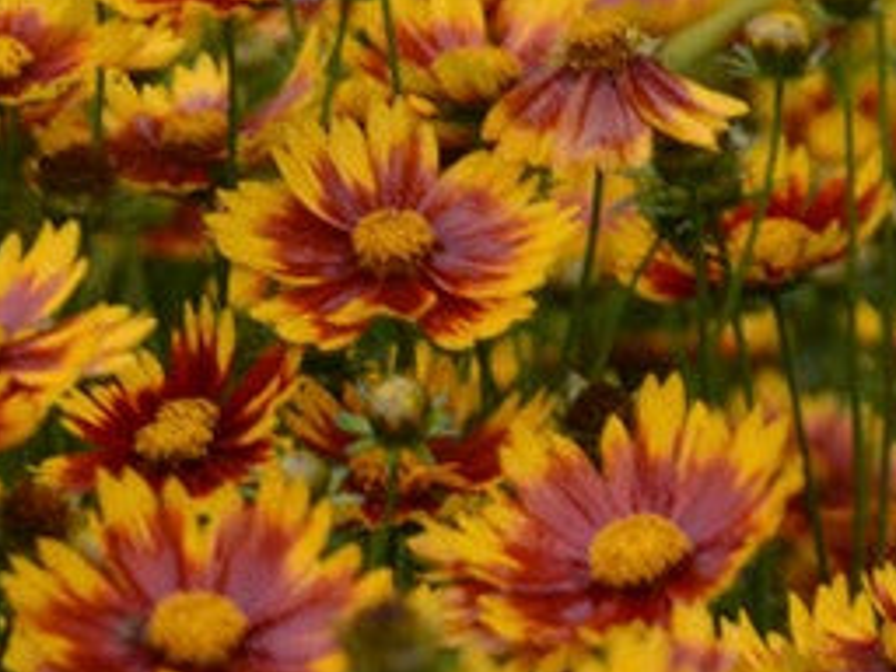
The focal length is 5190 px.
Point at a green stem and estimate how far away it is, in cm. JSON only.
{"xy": [855, 292], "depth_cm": 79.7}
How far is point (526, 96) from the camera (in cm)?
77.5
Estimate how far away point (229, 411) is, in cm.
71.4
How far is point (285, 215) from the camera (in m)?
0.735
